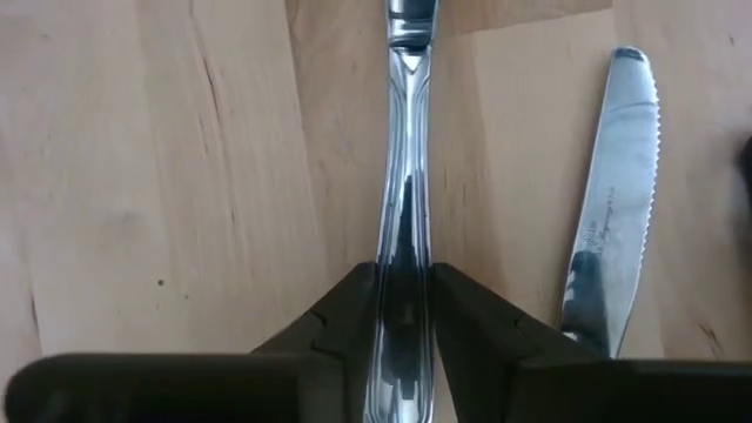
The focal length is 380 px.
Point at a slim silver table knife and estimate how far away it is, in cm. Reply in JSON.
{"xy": [617, 205], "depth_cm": 8.8}
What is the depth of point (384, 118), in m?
0.09
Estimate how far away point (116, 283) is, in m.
0.10
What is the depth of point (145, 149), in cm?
9.3
